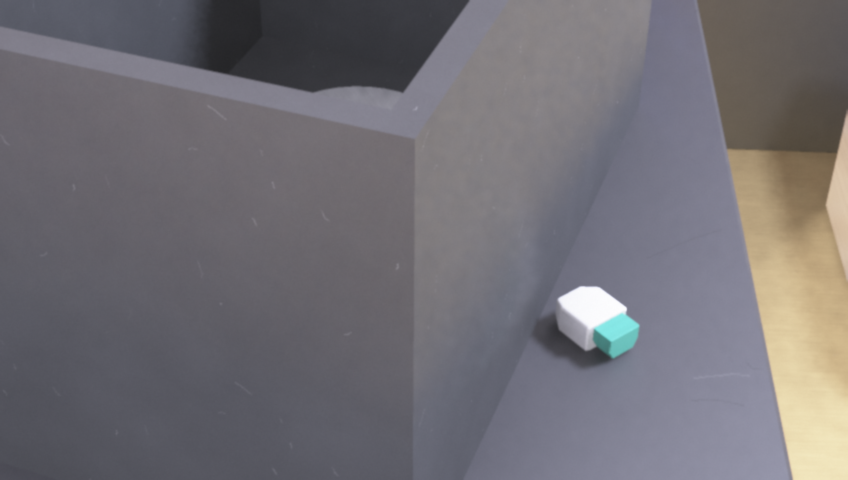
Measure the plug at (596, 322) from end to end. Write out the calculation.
True size ≈ 3.2 cm
Endpoints: (563, 297), (630, 347)
Size in pixels = √((630 − 563)² + (347 − 297)²) = 84 px
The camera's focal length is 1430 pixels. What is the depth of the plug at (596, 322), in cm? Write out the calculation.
Depth = focal length × true size ÷ size in pixels = 1430 × 3.2 ÷ 84 = 54.5 cm
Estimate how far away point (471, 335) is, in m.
0.45
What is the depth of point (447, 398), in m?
0.44
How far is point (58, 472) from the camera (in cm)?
48.2
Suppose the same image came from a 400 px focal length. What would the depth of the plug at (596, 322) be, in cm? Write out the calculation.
Depth = focal length × true size ÷ size in pixels = 400 × 3.2 ÷ 84 = 15.2 cm
